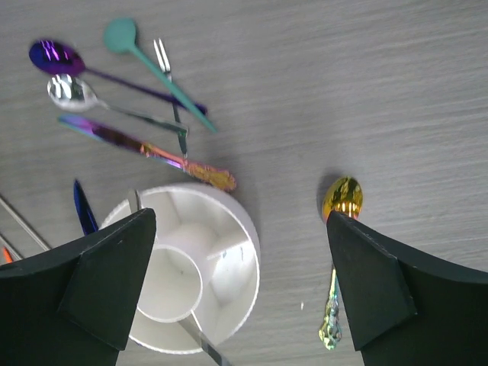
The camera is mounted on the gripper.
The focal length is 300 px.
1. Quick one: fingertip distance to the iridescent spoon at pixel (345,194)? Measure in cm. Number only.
18.4
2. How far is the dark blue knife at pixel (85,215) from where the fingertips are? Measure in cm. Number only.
28.3
